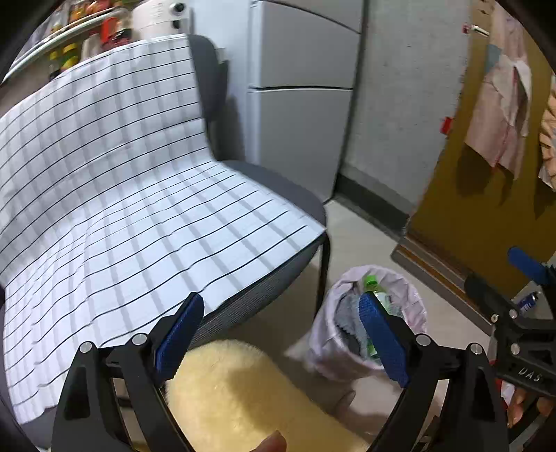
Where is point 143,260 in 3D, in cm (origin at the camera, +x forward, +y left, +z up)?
(26.3, 19.7, -3.4)

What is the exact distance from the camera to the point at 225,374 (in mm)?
210

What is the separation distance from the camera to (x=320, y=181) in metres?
0.948

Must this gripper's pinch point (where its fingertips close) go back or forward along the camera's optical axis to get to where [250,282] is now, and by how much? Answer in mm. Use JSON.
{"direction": "forward", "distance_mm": 124}

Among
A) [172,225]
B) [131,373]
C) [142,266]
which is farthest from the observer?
[172,225]

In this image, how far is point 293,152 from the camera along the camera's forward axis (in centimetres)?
70.2

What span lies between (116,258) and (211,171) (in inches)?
10.71

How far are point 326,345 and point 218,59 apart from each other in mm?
708

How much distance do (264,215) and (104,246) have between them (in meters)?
0.284

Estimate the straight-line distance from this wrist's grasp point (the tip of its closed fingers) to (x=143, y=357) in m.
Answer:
0.088

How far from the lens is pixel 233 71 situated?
18.61 inches

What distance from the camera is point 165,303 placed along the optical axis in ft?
0.730

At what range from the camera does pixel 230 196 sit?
372 mm

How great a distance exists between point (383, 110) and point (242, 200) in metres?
0.794

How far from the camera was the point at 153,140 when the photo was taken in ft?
1.201

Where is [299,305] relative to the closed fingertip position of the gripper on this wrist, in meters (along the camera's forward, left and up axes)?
(0.605, -0.071, -0.209)

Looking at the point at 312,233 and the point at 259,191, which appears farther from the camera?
the point at 259,191

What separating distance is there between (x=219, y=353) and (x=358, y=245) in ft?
2.693

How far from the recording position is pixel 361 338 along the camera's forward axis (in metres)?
0.422

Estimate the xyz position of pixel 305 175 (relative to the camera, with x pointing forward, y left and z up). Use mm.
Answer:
(837, -105, 245)

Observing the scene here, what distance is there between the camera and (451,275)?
0.732 metres

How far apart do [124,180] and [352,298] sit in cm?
58.8

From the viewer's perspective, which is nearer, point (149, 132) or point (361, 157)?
point (149, 132)

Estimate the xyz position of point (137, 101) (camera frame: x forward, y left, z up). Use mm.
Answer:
(307, 297, 283)

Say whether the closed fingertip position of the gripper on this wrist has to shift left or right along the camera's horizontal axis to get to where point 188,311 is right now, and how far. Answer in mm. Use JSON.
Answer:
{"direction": "left", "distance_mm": 43}

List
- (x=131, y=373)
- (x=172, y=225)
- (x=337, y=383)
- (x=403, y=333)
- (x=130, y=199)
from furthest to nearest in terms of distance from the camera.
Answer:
1. (x=337, y=383)
2. (x=130, y=199)
3. (x=172, y=225)
4. (x=403, y=333)
5. (x=131, y=373)

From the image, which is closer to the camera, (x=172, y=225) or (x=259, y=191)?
(x=172, y=225)
